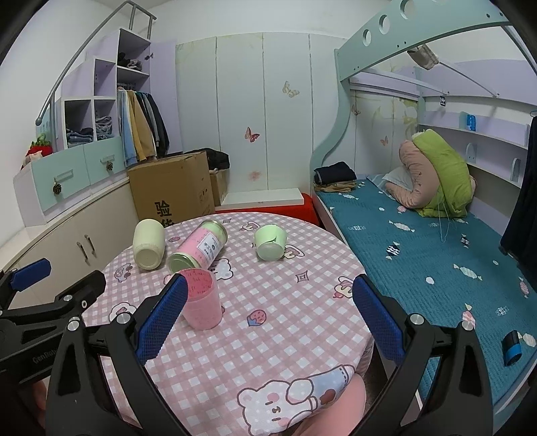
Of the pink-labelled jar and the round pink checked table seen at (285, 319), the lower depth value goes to the round pink checked table.
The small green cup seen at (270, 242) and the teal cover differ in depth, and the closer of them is the small green cup.
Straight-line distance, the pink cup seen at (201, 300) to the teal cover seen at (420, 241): 106.2 cm.
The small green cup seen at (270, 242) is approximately 5.8 cm in width.
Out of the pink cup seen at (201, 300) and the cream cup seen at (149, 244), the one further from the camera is the cream cup.
